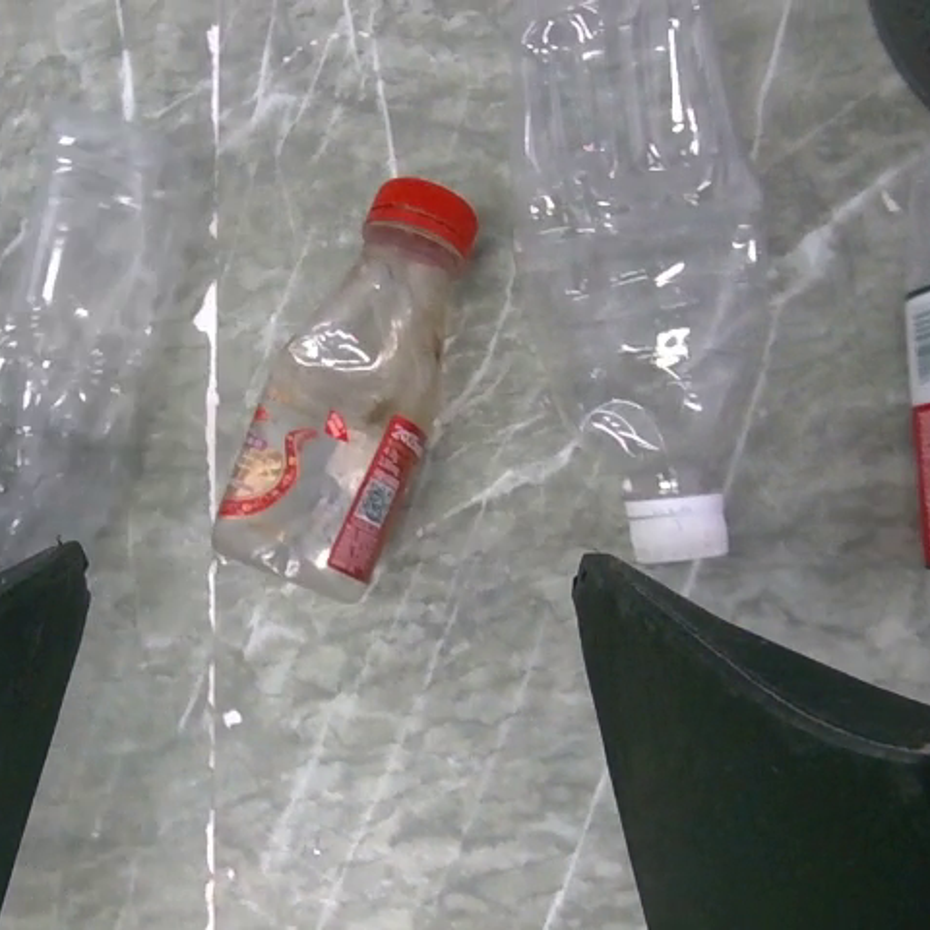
* **width (the bottle cap near 677,524):** 0.02m
* **the red cap near 413,204 range from camera:** 0.30m
* **the bottle cap near 677,524 length:** 0.03m
